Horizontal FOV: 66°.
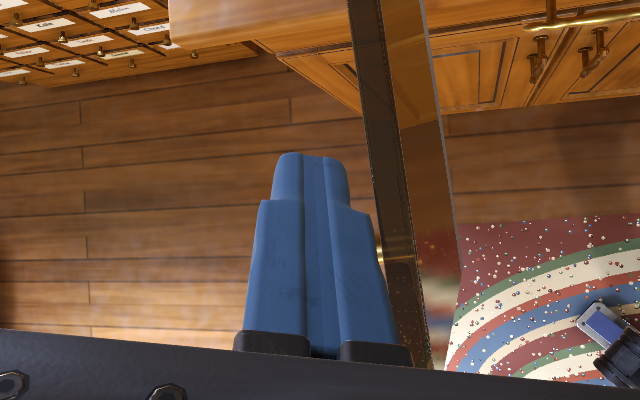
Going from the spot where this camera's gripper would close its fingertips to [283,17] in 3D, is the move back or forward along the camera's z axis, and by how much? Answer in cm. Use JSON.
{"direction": "forward", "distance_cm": 24.5}

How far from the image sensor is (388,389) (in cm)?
6.5

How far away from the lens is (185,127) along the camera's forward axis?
55.67 inches

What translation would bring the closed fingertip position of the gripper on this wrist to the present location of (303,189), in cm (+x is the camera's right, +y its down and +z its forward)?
(0.0, -0.1, -2.7)

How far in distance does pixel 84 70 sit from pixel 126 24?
457 millimetres

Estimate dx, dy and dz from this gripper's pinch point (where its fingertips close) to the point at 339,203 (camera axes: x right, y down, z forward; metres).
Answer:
(0.010, 0.003, -0.030)

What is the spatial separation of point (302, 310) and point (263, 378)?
0.026 meters

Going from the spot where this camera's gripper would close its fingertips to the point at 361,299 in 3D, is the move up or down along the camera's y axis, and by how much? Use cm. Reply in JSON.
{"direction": "down", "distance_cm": 2.1}

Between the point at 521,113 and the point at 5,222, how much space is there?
160.3 cm

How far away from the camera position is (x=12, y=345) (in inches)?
2.38

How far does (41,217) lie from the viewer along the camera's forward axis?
1.578 m

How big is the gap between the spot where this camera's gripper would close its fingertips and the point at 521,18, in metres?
0.455

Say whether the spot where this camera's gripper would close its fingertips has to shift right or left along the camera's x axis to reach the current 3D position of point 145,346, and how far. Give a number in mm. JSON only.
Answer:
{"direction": "left", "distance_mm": 18}

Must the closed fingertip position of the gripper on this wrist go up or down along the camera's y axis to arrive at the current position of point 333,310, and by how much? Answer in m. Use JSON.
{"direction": "down", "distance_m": 0.022}

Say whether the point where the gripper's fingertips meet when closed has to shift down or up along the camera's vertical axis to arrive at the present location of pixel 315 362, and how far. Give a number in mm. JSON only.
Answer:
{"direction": "down", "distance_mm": 24}

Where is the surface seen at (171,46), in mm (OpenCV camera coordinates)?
(-353, -365, 1171)

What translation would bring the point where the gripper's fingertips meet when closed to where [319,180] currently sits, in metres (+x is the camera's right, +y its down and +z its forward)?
(0.004, -0.004, -0.020)

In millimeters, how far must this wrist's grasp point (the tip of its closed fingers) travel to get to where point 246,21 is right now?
300

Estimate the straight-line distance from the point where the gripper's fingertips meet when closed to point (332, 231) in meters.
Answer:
0.043

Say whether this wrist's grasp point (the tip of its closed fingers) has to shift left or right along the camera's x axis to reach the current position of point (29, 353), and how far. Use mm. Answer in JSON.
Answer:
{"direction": "left", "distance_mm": 31}
